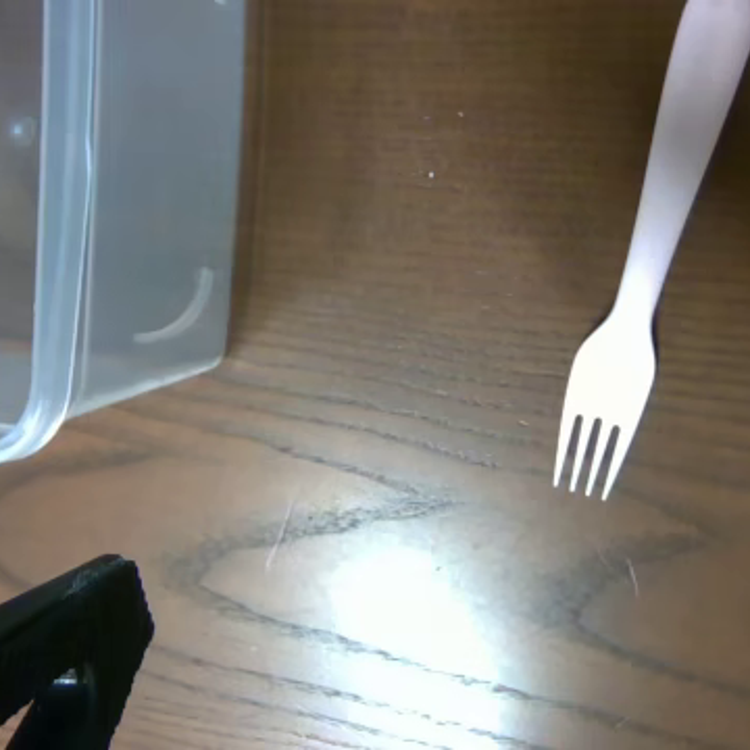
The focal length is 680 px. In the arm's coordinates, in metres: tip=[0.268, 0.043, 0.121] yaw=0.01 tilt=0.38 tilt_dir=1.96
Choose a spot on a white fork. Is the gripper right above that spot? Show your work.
White fork: pixel (611, 382)
Where the gripper would land: (519, 447)
Error right in the picture ~ 0.029 m
Error up in the picture ~ 0.023 m
Picture right, in the arm's axes = (cos(yaw), sin(yaw)) = (cos(0.01), sin(0.01)) = (1.000, 0.010)
Picture up, in the arm's axes = (-sin(yaw), cos(yaw)) = (-0.010, 1.000)
Move = error right * picture right + error up * picture up = 0.029 * (1.000, 0.010) + 0.023 * (-0.010, 1.000) = (0.029, 0.023) m
Goal = tip + move = (0.268, 0.043) + (0.029, 0.023) = (0.297, 0.066) m
Distance to move = sqrt(0.029**2 + 0.023**2) = 0.037 m
Lined up (within 0.02 m)? 0.037 >= 0.02, so no
